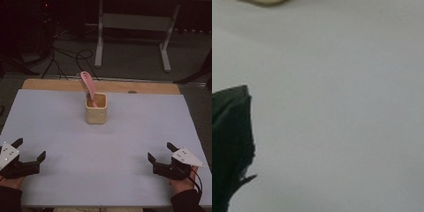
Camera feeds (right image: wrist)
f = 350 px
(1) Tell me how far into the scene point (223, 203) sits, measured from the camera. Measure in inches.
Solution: ~3.1 inches
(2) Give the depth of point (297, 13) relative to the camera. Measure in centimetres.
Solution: ~31.0 centimetres
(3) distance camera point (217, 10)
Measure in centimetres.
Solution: ~32.3 centimetres
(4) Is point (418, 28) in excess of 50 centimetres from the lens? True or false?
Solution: False
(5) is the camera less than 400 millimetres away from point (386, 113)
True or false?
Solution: True
